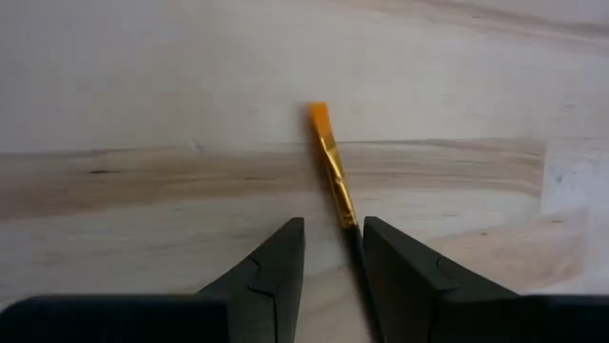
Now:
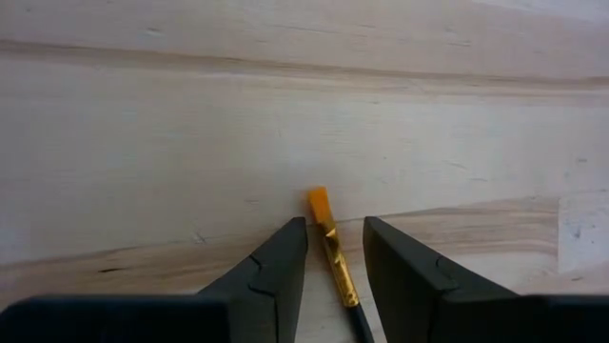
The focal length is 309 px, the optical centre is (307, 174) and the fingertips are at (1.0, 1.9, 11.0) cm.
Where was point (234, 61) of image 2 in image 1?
out of view
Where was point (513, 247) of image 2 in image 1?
[501, 185]
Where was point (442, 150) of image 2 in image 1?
[439, 80]
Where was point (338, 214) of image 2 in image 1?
[337, 134]
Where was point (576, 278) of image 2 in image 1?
[555, 221]
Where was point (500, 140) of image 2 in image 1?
[496, 78]
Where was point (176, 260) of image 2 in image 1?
[172, 167]
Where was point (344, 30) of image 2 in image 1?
out of view
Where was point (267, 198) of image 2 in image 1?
[267, 109]
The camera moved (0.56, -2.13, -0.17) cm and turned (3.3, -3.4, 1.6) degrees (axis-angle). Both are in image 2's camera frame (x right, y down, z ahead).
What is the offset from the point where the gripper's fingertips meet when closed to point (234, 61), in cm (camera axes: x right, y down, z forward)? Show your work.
In image 1: out of view, so can't triangulate
Depth by eye ≈ 9.3 cm
Right of the camera = (x − centre x) × depth ÷ focal length = (234 − 307) × 9.3 ÷ 309 = -2.2 cm
Down from the camera = (y − centre y) × depth ÷ focal length = (61 − 174) × 9.3 ÷ 309 = -3.4 cm
From the fingertips = (right, down, depth) − fingertips = (-2.2, -3.4, 9.3) − (1.0, 1.9, 11.0) = (-3.2, -5.3, -1.7) cm
Between the fingers? no
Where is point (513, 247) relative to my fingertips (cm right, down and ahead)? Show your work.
In image 1: (501, 185)
Lens distortion: small
Corrected for the turn = (501, 185) rotated by (-3.3, 3.4, -1.6) degrees = (529, 198)
Shift in y = 198 − 247 = -49 px
Pixels from centre = 198 − 174 = 24 px
Depth = (focal length × move down − pixels from centre × move ahead) ÷ shift = (309 × (-2.13) − 24 × (-0.17)) ÷ (-49) = (-658.17 − (-4.08)) ÷ (-49) = -654.09 ÷ (-49) = 13.3 cm
Right of the camera = (x − centre x) × depth ÷ focal length = (513 − 307) × 13.3 ÷ 309 = 8.9 cm
Down from the camera = (y − centre y) × depth ÷ focal length = (247 − 174) × 13.3 ÷ 309 = 3.1 cm
From the fingertips = (right, down, depth) − fingertips = (8.9, 3.1, 13.3) − (1.0, 1.9, 11.0) = (7.9, 1.2, 2.3) cm
Between the fingers? no
